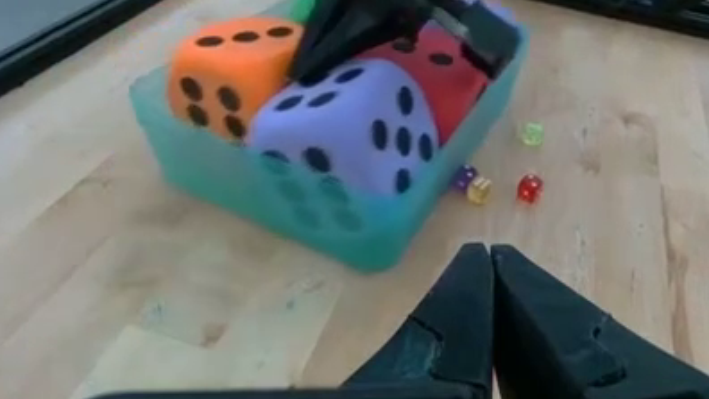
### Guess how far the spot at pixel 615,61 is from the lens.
55.2 centimetres or so.

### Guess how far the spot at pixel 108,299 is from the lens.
33.1 centimetres or so.

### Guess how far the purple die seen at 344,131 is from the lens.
30.6 centimetres or so.

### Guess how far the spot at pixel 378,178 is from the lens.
31.3 centimetres or so.

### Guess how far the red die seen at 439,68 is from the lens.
35.6 centimetres or so.

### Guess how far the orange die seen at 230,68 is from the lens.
33.9 centimetres or so.

